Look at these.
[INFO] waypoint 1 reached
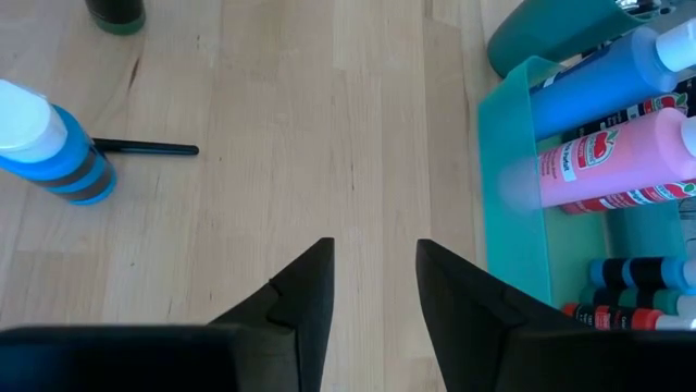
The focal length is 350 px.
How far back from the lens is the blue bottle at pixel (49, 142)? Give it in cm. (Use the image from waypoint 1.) 14.1 centimetres
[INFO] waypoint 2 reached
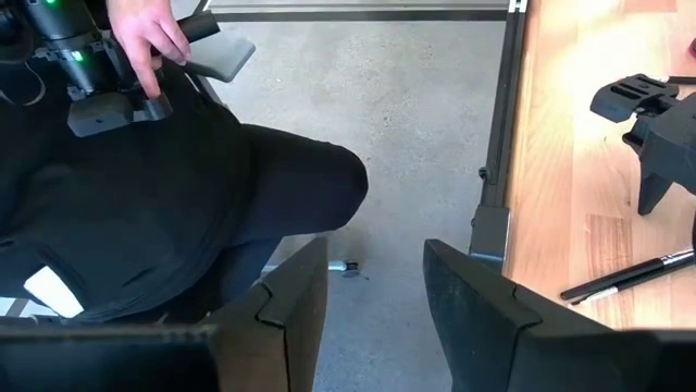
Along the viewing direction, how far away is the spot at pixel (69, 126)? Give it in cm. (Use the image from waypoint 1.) 15.5 centimetres
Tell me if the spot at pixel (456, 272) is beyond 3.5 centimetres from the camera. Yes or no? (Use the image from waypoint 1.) yes
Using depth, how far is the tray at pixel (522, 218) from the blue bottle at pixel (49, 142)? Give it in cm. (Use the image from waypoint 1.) 30.3 centimetres
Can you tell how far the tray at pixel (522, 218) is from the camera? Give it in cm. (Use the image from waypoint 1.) 28.6 centimetres
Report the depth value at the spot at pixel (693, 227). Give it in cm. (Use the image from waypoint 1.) 35.2 centimetres
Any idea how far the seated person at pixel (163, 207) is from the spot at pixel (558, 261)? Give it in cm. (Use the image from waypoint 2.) 40.5 centimetres
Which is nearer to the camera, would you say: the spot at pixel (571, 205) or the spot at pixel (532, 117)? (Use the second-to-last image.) the spot at pixel (532, 117)
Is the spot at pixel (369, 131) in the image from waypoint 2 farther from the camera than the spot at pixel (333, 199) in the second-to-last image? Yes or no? yes
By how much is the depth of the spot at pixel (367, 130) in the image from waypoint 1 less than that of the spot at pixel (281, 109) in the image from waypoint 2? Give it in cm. 131.1 centimetres
